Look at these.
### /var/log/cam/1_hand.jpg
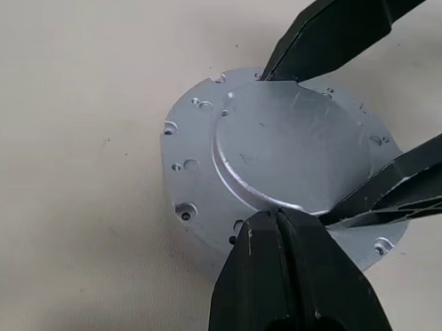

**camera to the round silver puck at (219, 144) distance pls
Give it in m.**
around 0.120 m

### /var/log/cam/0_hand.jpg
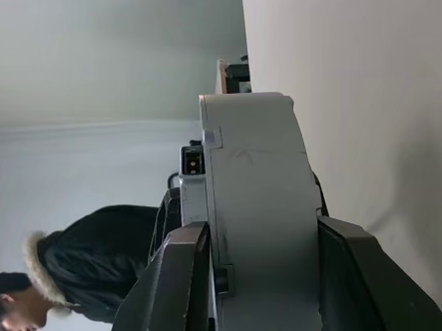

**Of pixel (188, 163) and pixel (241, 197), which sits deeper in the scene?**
pixel (188, 163)

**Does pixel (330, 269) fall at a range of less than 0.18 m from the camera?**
yes

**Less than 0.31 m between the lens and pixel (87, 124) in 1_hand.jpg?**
yes

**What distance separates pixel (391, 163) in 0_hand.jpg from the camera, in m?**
around 0.224 m

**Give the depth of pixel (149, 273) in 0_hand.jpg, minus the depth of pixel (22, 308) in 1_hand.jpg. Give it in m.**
-0.036 m

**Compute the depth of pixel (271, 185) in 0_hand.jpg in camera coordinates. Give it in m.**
around 0.093 m

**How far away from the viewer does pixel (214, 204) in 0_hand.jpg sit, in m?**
around 0.091 m

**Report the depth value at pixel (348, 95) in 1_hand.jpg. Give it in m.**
around 0.148 m

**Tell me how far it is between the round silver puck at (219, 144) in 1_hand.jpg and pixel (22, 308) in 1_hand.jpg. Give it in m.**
around 0.080 m

